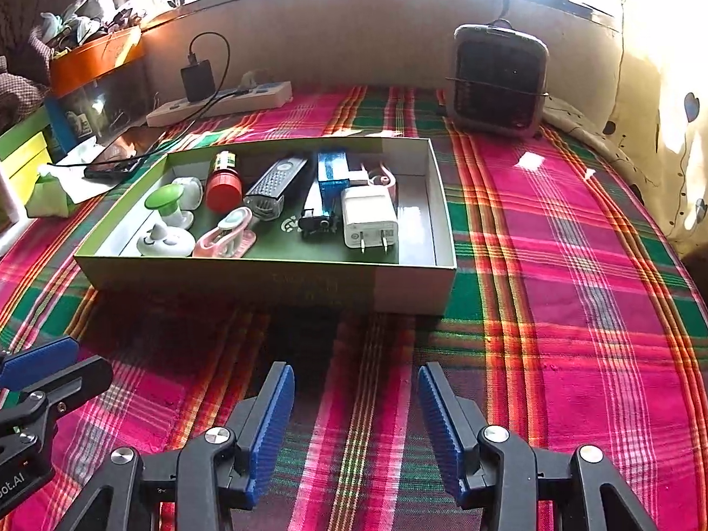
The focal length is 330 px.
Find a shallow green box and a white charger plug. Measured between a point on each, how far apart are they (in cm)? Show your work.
Shallow green box: pixel (269, 282), depth ≈ 16.5 cm
White charger plug: pixel (370, 217), depth ≈ 19.7 cm
Gap in the image plane ≈ 6.6 cm
Depth gap = 19.7 - 16.5 = 3.2 cm
Total distance = √(gap in the image plane² + depth gap²) = √(6.6² + 3.2²) = 7.3 cm
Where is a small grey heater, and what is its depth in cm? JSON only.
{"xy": [501, 82], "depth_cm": 29.1}
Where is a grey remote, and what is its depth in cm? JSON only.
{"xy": [274, 187], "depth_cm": 22.2}
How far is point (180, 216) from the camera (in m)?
0.23
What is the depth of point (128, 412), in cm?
13.7
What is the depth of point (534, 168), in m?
0.29
